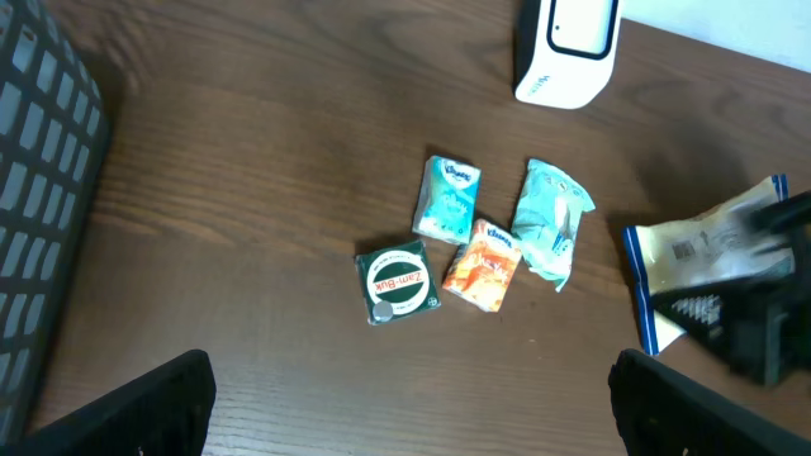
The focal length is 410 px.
Which do the jaws come closer to, the tissue packet near (553, 203) or the orange packet near (485, 264)?
Answer: My pick is the orange packet.
